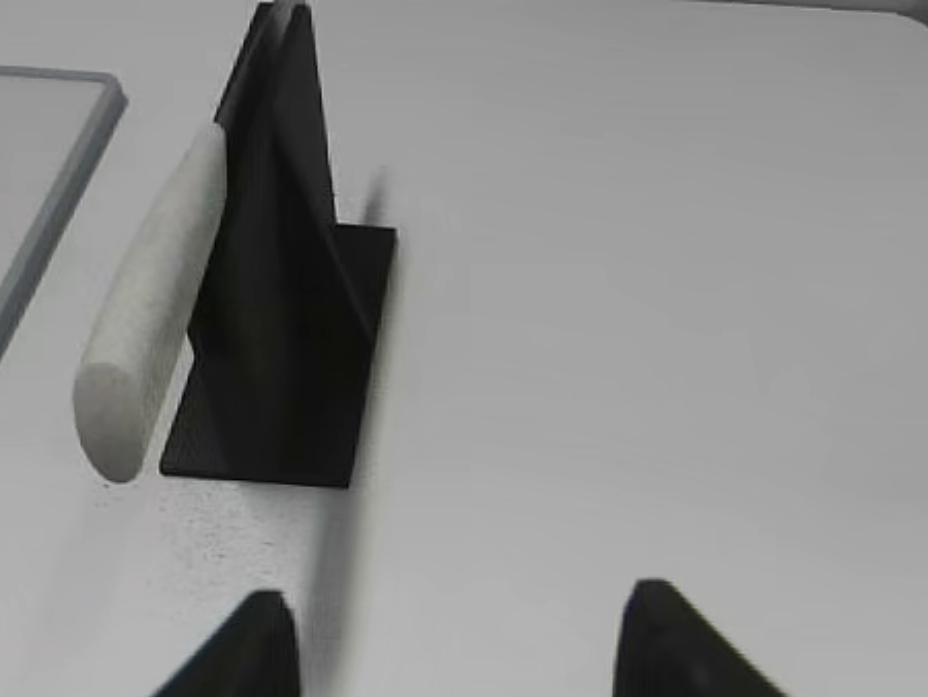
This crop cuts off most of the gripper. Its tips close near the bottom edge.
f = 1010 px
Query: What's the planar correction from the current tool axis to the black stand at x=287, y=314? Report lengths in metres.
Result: left 0.064 m and down 0.042 m
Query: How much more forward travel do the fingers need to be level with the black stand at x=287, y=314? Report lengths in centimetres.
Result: roughly 29.4 cm
